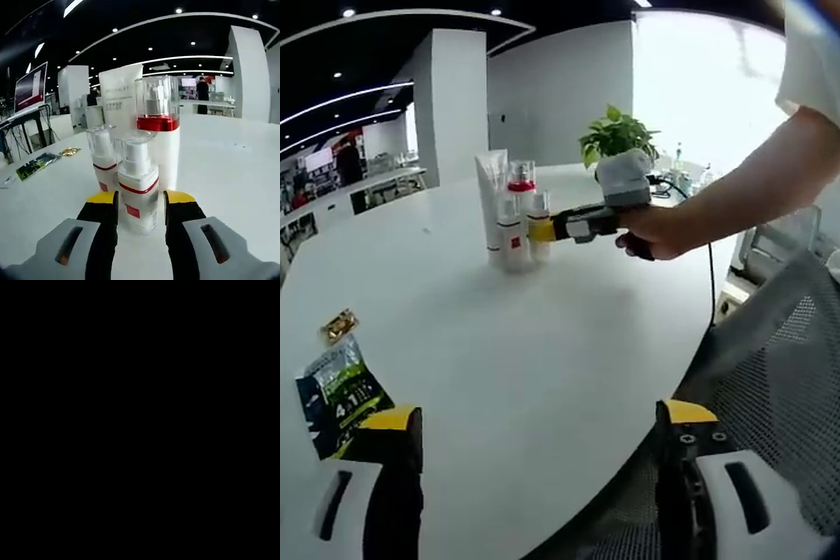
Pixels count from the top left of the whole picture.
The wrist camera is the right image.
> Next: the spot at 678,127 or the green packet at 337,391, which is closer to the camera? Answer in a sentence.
Comparing the spot at 678,127 and the green packet at 337,391, the smaller distance from the camera belongs to the green packet at 337,391.
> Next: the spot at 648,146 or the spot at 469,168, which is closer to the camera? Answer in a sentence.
Comparing the spot at 648,146 and the spot at 469,168, the smaller distance from the camera belongs to the spot at 648,146.
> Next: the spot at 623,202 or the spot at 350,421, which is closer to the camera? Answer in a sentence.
Comparing the spot at 623,202 and the spot at 350,421, the smaller distance from the camera belongs to the spot at 350,421.
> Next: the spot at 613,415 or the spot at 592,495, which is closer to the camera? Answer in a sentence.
Comparing the spot at 613,415 and the spot at 592,495, the smaller distance from the camera belongs to the spot at 592,495.
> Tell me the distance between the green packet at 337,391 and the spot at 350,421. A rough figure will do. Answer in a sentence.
The green packet at 337,391 and the spot at 350,421 are 5 centimeters apart.
